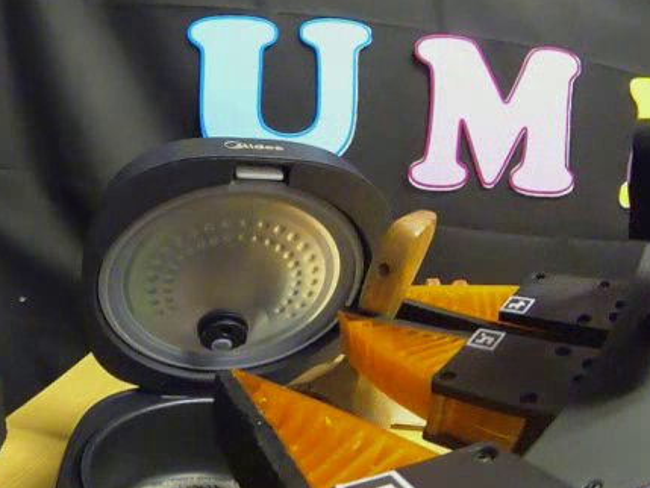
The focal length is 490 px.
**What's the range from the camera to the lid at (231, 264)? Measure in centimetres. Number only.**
37.2

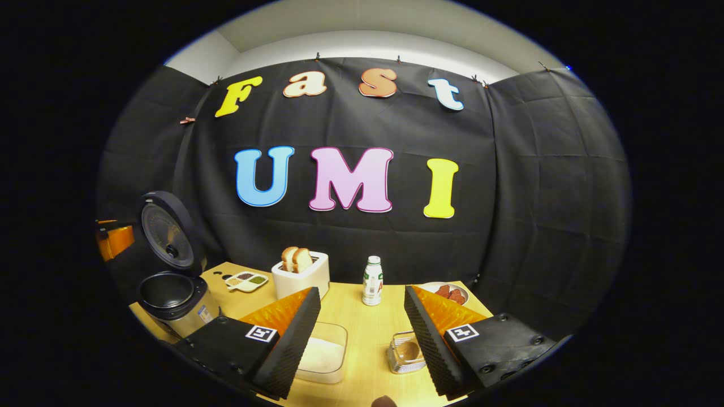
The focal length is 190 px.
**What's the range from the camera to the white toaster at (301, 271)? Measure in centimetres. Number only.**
50.0

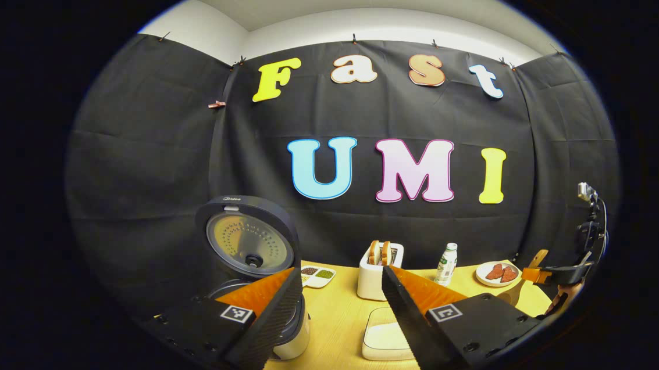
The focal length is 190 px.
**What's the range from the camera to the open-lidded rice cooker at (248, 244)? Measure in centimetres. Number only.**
37.4

